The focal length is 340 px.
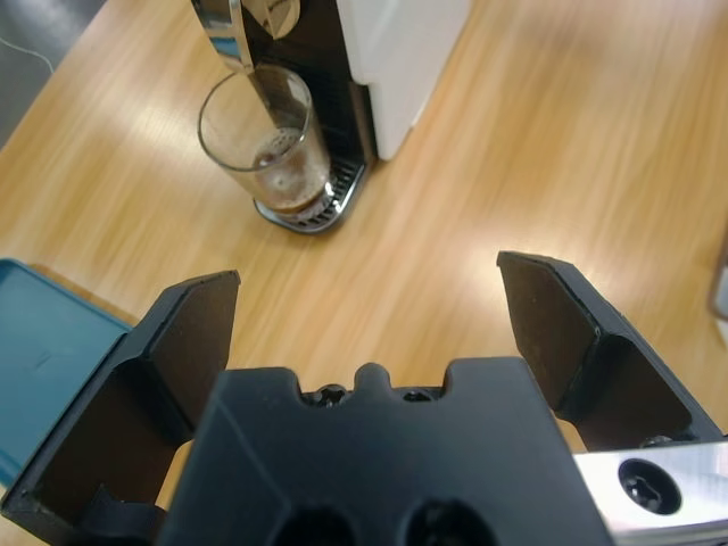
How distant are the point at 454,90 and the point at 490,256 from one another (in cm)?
16.3

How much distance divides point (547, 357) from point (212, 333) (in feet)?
0.321

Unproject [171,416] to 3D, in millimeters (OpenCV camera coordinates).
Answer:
(-49, 30, 83)

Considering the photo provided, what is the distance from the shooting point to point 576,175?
283mm

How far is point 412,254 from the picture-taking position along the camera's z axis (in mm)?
286

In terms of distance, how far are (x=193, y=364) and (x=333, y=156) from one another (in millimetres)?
237

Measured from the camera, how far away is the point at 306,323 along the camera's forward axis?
0.933 feet

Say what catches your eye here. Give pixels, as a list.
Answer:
- clear glass (264,141)

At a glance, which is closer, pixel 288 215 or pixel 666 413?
pixel 666 413

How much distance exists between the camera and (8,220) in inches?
13.40

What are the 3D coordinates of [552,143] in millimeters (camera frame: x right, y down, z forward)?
(156, -130, 291)

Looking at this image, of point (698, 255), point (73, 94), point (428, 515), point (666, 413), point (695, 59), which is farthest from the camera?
point (73, 94)

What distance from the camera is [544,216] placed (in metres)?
0.279

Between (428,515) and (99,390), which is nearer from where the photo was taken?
(428,515)

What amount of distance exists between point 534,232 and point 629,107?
145 mm

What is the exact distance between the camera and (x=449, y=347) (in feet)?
0.876

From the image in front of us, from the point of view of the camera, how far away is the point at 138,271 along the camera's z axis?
312 mm

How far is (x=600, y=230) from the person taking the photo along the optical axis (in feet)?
0.891
